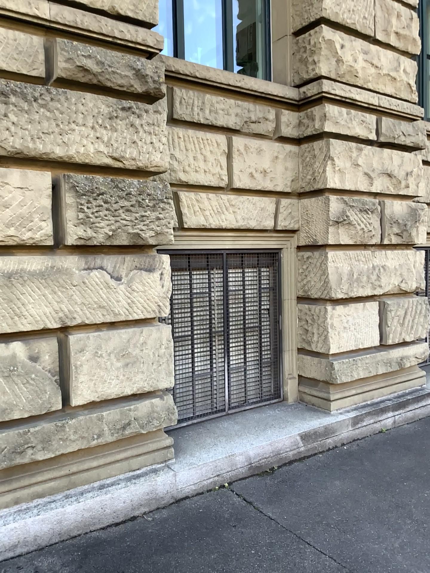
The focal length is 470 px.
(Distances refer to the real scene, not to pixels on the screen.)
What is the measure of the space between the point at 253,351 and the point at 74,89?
283 cm

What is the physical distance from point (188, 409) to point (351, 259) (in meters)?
2.09

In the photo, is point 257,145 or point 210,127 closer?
point 210,127

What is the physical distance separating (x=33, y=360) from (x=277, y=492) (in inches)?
75.4

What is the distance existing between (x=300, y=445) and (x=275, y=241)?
1820 mm

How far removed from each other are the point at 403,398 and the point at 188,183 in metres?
3.09

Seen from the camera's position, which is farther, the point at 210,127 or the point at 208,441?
the point at 210,127

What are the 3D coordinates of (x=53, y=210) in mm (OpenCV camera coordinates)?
(-957, -417, 2834)

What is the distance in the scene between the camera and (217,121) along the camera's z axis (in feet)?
13.2

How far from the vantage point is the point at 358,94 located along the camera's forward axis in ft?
15.0

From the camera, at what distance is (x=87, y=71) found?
2988mm

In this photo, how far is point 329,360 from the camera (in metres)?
4.45

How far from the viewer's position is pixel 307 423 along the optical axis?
413 centimetres

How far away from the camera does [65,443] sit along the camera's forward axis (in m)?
2.92

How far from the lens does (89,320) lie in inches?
119

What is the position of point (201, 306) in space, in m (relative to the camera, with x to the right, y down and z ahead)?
(-0.11, 0.24, 4.29)

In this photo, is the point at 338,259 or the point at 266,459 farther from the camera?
the point at 338,259

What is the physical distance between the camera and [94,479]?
3.10 metres

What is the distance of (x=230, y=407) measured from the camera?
4.52 metres

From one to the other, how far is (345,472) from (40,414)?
230cm

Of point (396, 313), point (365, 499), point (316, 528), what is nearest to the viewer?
point (316, 528)

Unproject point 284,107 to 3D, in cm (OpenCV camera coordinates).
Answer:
(66, -161, 442)

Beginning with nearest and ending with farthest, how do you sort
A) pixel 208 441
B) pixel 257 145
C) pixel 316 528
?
pixel 316 528 < pixel 208 441 < pixel 257 145
